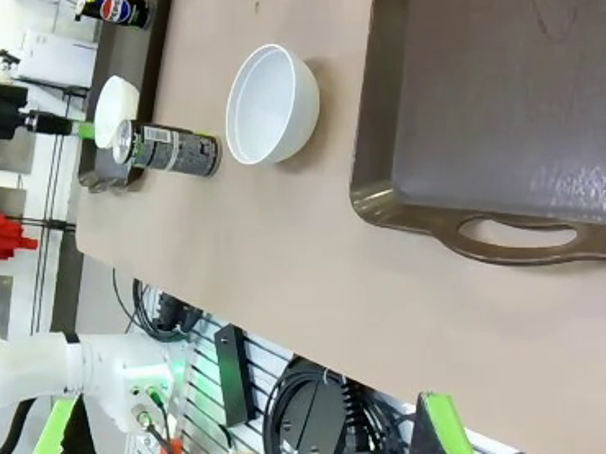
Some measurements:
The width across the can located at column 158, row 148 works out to 48 millimetres.
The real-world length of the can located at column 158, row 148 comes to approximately 120 millimetres.
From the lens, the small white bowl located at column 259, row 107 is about 580 millimetres away.
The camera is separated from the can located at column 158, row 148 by 642 millimetres.
